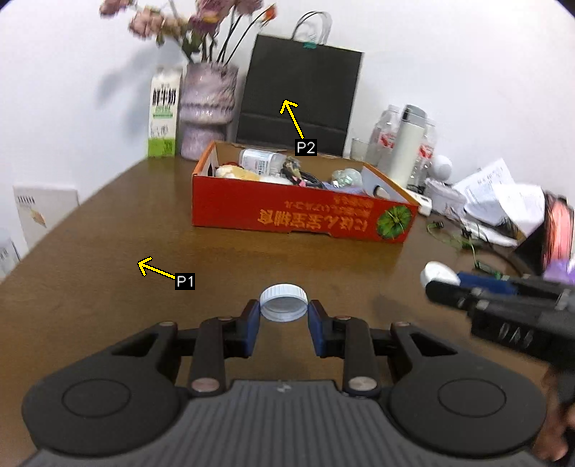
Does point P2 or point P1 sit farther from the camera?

Point P2.

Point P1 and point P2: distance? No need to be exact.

Approximately 0.47 meters.

